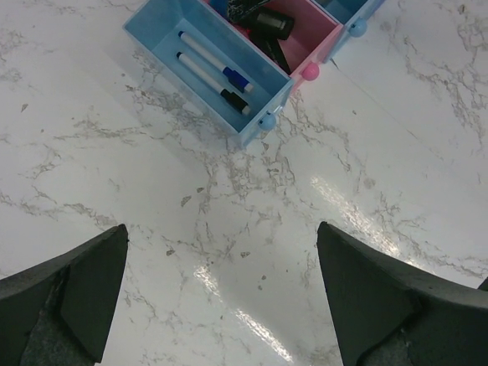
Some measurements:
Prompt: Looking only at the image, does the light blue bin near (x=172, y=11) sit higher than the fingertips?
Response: yes

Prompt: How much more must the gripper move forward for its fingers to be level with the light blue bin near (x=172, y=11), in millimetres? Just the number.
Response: 313

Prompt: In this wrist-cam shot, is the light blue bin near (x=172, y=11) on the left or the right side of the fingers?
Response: left

